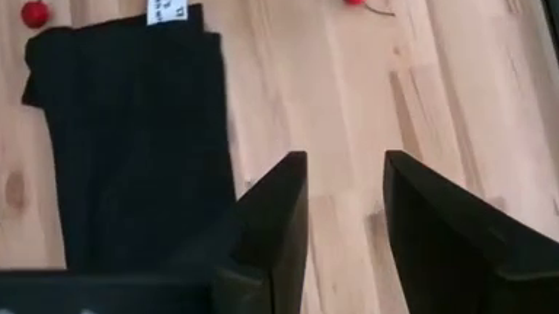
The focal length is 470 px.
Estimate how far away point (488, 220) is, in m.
0.07
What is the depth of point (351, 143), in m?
0.39
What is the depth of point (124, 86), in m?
0.40
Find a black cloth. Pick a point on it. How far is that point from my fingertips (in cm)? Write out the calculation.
Where the fingertips would meet: pixel (351, 170), depth ≈ 10.9 cm
Black cloth: pixel (127, 80), depth ≈ 39.8 cm
Forward = object depth − fingertip depth = 39.8 − 10.9 = 28.9 cm
Right of the fingertips ≈ -16.1 cm
Down from the fingertips ≈ -2.7 cm
Distance = √(forward² + right² + down²) = √(28.9² + (-16.1)² + (-2.7)²) = 33.2 cm
